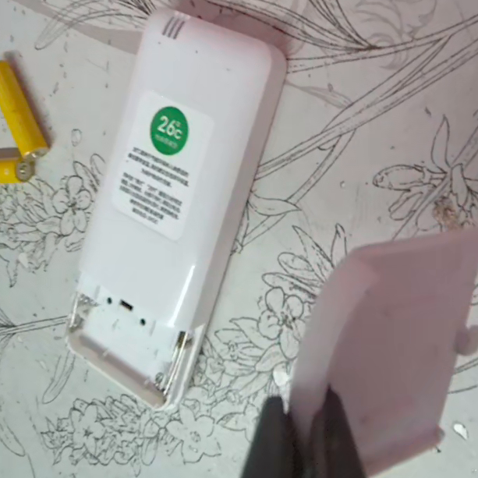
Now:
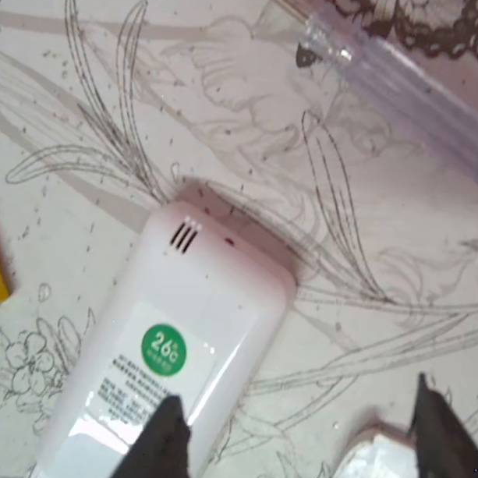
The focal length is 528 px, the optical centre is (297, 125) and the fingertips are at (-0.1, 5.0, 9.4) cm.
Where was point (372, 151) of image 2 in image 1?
out of view
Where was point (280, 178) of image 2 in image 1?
out of view
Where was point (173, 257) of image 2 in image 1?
[166, 44]
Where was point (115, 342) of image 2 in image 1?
[129, 137]
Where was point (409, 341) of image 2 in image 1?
[398, 80]
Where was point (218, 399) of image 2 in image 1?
[222, 164]
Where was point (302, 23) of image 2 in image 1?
out of view
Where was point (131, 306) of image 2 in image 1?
[137, 99]
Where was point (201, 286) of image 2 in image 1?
[192, 61]
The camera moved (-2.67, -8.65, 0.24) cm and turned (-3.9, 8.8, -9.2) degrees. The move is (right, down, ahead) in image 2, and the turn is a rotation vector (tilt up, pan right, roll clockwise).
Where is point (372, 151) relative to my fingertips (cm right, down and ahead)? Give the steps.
In image 1: out of view, so can't triangulate
Depth ≈ 17.1 cm
Right of the camera = (x - centre x) × depth / focal length = (372 - 297) × 17.1 / 528 = 2.4 cm
Down from the camera = (y - centre y) × depth / focal length = (151 - 125) × 17.1 / 528 = 0.8 cm
Offset = (right, down, depth) - fingertips = (2.4, 0.8, 17.1) - (-0.1, 5.0, 9.4) = (2.5, -4.2, 7.7) cm
Is that point where the fingertips would close? no
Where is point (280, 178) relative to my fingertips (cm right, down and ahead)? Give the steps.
In image 1: out of view, so can't triangulate
Depth ≈ 17.8 cm
Right of the camera = (x - centre x) × depth / focal length = (280 - 297) × 17.8 / 528 = -0.6 cm
Down from the camera = (y - centre y) × depth / focal length = (178 - 125) × 17.8 / 528 = 1.8 cm
Offset = (right, down, depth) - fingertips = (-0.6, 1.8, 17.8) - (-0.1, 5.0, 9.4) = (-0.5, -3.2, 8.4) cm
Is that point where the fingertips would close? no
